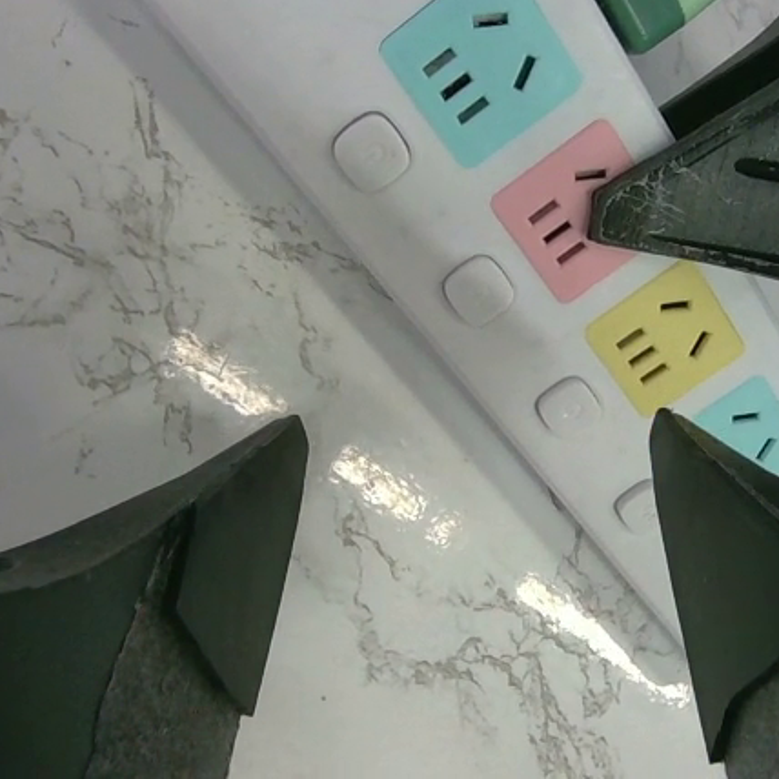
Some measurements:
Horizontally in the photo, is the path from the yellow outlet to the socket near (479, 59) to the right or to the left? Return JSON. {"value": "left"}
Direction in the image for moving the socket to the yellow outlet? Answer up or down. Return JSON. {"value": "down"}
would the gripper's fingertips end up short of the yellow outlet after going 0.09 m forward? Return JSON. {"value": false}
